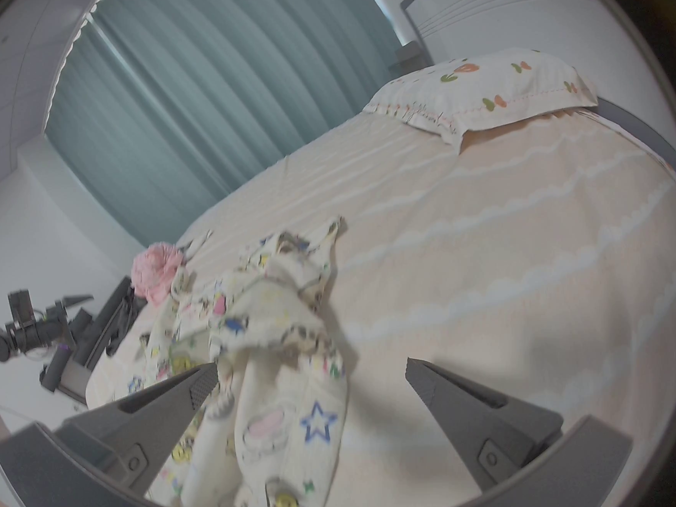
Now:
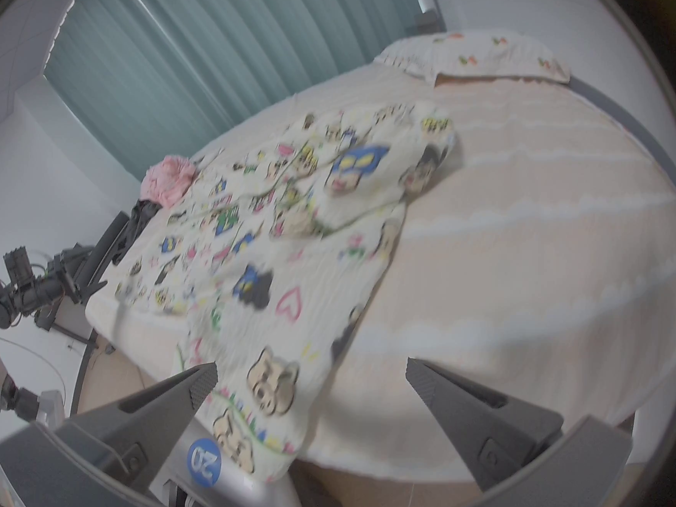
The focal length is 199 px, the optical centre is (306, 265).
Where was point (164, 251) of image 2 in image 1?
hidden
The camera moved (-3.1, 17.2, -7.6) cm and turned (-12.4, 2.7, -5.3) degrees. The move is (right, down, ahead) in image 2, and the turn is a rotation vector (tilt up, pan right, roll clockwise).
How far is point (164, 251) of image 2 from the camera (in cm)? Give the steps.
Match in image 1: hidden, so can't triangulate
Depth ≈ 34.6 cm
